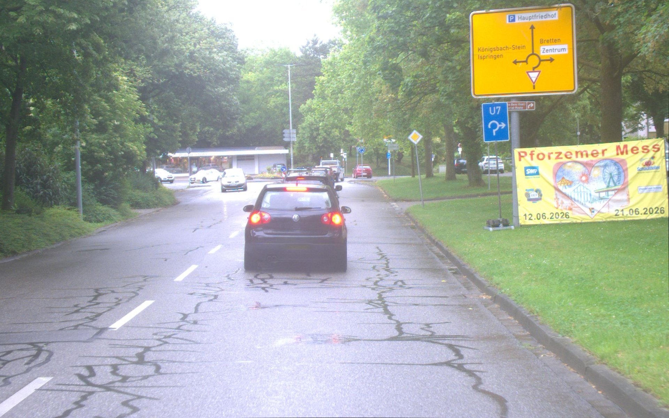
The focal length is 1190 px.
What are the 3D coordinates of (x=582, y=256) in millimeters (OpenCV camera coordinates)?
(4009, 831, 19122)

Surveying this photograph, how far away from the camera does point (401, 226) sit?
118 ft

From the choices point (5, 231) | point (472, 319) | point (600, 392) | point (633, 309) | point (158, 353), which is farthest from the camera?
point (5, 231)

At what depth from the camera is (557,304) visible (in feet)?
42.9

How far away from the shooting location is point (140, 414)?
808 centimetres

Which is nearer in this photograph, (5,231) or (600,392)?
(600,392)

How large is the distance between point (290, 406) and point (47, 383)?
6.76 ft

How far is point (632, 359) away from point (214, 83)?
179ft

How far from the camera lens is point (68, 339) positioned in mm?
11656

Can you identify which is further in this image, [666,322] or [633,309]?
[633,309]

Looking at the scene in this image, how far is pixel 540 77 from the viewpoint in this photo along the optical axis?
90.4ft

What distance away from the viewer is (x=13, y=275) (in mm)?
20797

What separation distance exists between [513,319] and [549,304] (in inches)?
22.1

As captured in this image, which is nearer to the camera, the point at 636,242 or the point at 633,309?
the point at 633,309

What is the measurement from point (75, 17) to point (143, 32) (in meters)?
3.38

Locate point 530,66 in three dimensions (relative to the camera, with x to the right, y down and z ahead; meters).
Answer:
(4.59, -3.18, 27.64)

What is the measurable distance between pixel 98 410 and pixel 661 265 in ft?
34.5

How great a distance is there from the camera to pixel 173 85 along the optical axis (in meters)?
61.7

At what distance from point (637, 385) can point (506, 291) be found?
7.29 metres

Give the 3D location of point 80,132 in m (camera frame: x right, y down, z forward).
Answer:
(-9.20, -2.62, 43.63)

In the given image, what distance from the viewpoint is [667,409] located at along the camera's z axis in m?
7.52

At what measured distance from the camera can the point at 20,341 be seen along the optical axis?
1157 cm

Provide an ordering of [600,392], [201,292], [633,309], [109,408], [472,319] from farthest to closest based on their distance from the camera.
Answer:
[201,292] > [472,319] > [633,309] > [600,392] > [109,408]
